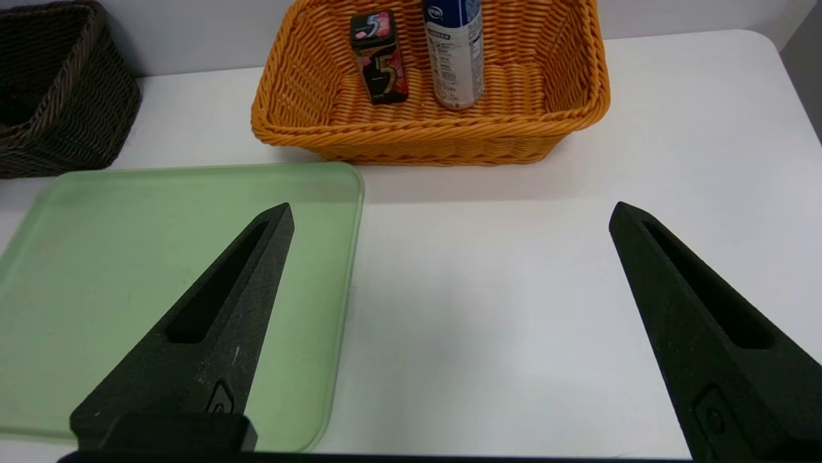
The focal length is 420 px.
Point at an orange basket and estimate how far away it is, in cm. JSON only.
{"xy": [546, 98], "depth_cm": 40.8}
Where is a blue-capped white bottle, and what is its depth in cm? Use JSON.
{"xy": [460, 37], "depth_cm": 34.4}
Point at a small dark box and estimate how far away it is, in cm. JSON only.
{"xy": [375, 45], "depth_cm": 37.8}
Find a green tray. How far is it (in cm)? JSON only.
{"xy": [106, 256], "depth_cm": 42.0}
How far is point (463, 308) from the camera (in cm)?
33.9
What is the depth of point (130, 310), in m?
0.39
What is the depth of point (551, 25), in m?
0.41
